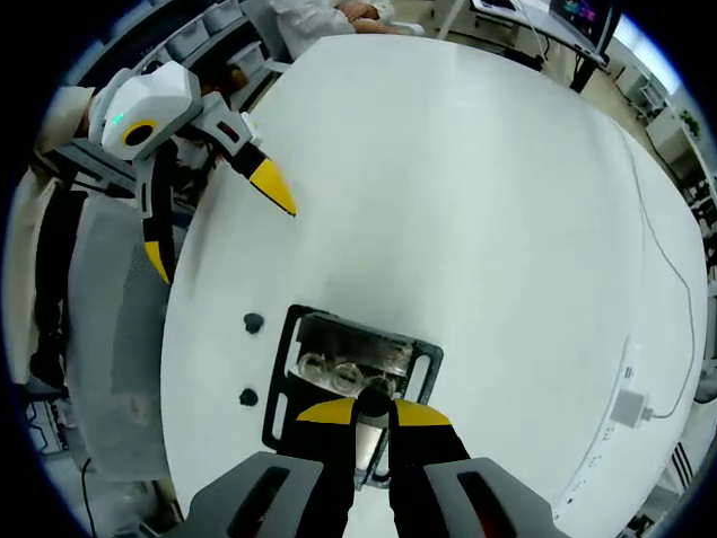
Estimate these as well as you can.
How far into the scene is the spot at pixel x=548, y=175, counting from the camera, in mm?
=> 194
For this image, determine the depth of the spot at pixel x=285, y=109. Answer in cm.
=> 26.2
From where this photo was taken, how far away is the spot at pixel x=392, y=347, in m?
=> 0.147
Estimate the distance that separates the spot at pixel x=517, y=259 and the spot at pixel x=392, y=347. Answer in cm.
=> 14.2
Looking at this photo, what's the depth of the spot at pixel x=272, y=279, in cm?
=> 21.4
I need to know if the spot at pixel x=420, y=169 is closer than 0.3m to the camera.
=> Yes
